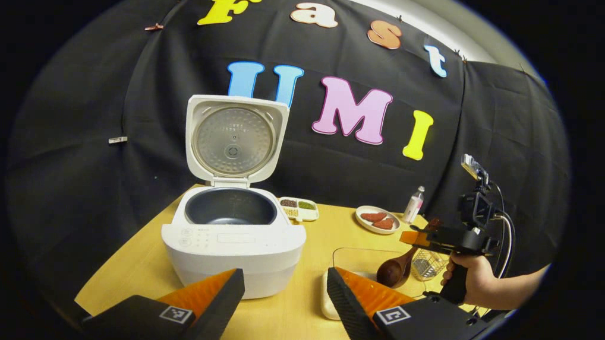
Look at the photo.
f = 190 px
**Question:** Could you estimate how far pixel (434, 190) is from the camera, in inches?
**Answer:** 39.1 inches

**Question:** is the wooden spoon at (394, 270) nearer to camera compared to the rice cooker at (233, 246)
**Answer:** no

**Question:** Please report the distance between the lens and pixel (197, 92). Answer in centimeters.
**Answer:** 70.3 centimeters

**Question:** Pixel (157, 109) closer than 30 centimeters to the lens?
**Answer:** no

